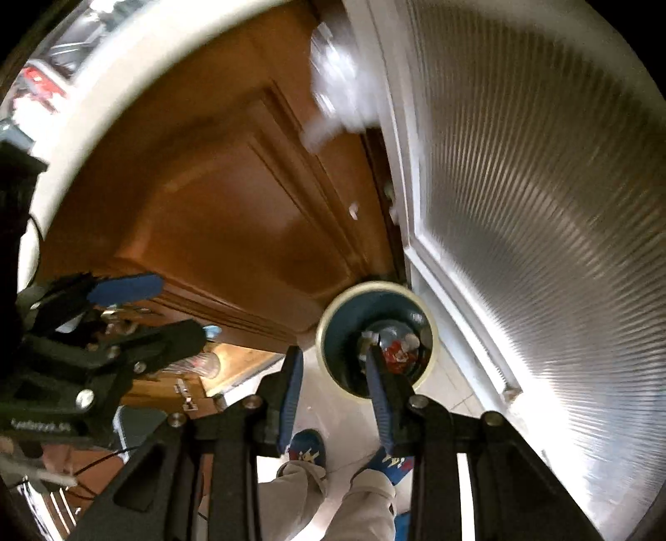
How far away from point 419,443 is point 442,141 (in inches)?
6.73

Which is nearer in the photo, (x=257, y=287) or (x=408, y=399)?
(x=408, y=399)

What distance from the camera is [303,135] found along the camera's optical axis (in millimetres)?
199

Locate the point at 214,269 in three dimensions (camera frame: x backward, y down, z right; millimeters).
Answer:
(-286, -20, -145)

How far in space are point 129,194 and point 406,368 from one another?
664mm

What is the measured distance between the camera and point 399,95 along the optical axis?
0.13 m

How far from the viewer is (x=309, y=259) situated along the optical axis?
0.38 m

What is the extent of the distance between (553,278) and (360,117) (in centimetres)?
17.6

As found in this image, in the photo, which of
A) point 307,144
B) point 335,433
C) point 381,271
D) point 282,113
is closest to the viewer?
point 282,113

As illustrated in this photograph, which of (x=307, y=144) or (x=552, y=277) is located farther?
(x=307, y=144)

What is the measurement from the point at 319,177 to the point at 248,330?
0.31 meters

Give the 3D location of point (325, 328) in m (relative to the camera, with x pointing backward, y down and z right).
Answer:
(-0.510, 0.086, -0.018)

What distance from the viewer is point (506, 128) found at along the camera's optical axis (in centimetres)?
8.3

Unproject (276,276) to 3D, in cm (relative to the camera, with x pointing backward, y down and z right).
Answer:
(-37.1, -1.3, -8.6)

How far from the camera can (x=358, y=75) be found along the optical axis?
0.13m

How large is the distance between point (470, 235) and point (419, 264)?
0.457 ft

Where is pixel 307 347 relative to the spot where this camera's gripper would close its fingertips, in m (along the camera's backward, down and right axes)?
(-0.601, 0.145, -0.081)

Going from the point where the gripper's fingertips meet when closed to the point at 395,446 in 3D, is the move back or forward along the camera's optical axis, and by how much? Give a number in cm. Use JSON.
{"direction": "back", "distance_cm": 6.6}

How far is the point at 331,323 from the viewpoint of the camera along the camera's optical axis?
0.53m

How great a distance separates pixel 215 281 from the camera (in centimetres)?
30.4

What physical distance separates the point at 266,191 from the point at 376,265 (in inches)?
12.28

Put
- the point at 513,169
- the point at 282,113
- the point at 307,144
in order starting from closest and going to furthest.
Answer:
the point at 513,169 < the point at 282,113 < the point at 307,144

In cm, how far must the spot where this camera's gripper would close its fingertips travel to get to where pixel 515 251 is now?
14.0

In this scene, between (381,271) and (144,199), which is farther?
(381,271)

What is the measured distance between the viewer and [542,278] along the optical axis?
0.421 ft

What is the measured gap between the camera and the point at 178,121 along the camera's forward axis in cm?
12.6

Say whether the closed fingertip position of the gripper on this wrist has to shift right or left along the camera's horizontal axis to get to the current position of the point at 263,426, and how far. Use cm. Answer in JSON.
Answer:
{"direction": "left", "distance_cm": 2.5}
